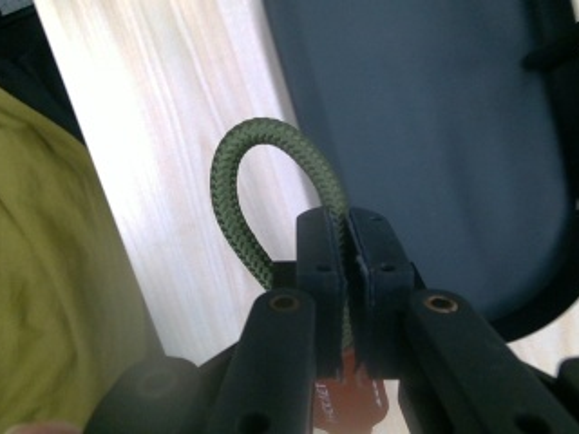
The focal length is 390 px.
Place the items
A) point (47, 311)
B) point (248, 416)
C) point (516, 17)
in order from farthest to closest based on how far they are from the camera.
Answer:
point (47, 311) → point (516, 17) → point (248, 416)

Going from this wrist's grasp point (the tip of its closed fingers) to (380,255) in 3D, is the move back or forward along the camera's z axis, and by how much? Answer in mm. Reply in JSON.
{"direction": "back", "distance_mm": 29}

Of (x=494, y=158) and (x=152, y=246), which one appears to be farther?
(x=152, y=246)

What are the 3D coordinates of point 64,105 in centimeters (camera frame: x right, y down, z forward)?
(-18.5, -9.2, 32.8)

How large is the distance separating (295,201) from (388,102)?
83 mm

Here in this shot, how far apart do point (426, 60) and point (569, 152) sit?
102 millimetres

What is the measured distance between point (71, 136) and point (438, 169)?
288 mm

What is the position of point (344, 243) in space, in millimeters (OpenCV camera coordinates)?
(15, 7, 105)

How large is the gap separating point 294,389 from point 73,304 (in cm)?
29.4

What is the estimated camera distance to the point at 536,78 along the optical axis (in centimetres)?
22.9

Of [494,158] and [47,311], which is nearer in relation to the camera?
[494,158]

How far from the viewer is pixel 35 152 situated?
0.993ft

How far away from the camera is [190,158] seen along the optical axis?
25.1 centimetres

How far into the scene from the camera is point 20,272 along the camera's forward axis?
0.949 ft

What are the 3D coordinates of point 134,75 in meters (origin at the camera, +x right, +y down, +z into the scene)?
(-0.096, -0.089, 0.248)

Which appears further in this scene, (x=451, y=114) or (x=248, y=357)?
(x=451, y=114)

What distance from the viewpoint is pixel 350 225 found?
4.03 inches

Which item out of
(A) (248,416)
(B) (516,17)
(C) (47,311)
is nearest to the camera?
(A) (248,416)

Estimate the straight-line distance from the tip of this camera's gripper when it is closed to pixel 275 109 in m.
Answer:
0.153

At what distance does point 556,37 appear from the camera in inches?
8.22

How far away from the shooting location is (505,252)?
240 millimetres

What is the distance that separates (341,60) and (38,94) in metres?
0.257

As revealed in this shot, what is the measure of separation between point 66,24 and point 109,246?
0.519 ft

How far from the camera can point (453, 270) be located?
244 mm

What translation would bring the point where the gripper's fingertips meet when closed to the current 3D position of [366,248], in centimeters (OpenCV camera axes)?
(0.4, -0.1, -2.5)

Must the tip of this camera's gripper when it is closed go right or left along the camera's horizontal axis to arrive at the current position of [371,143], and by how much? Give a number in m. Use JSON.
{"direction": "right", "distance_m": 0.038}

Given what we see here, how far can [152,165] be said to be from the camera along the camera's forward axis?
0.253 metres
